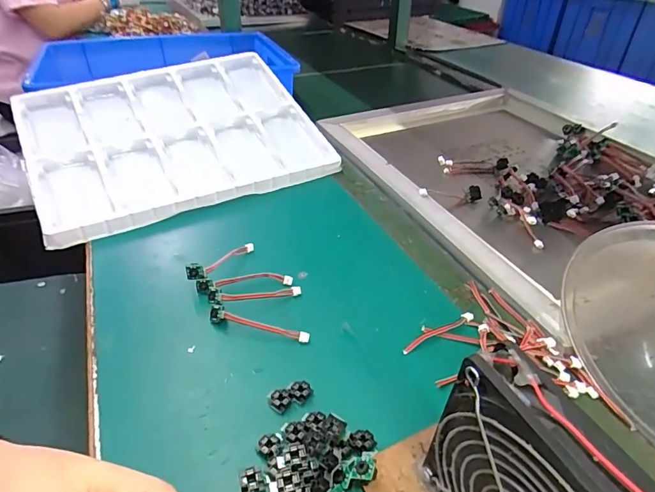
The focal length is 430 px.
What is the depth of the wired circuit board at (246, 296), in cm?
38.7
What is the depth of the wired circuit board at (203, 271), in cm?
42.2
